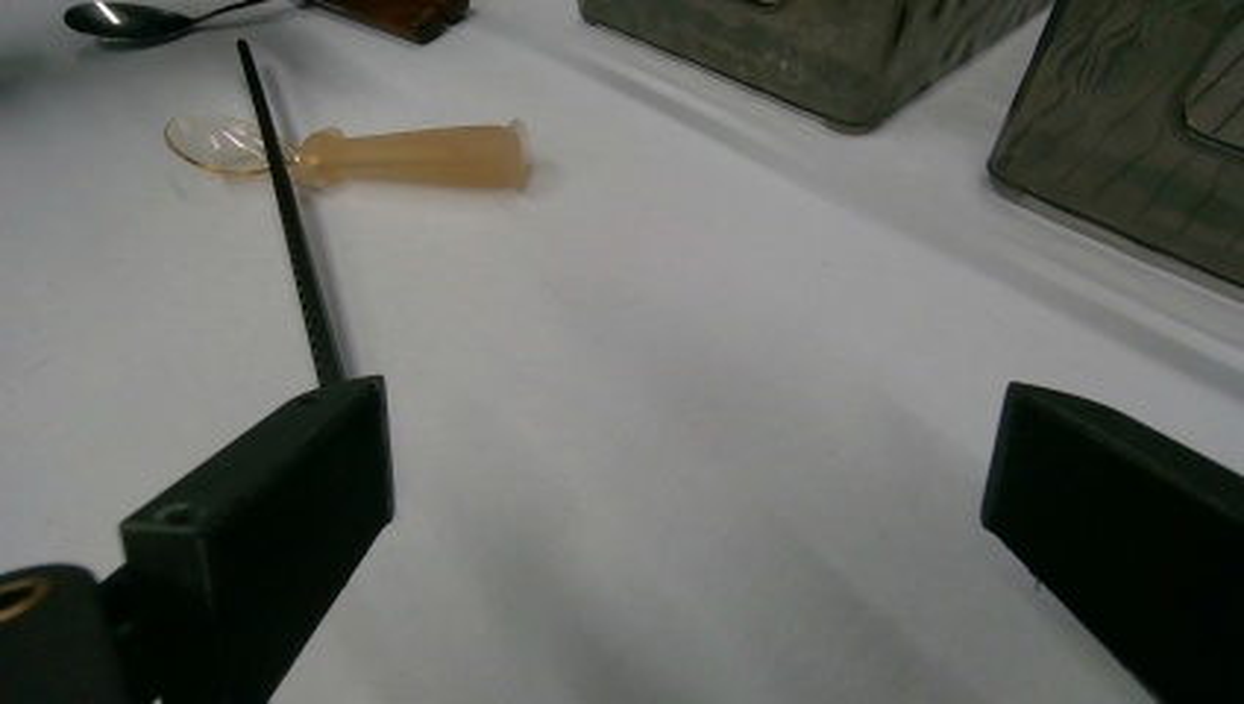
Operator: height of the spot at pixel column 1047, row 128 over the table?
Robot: 2.1 cm.
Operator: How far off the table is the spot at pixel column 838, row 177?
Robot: 0.0 cm.
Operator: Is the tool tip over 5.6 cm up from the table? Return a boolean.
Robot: False.
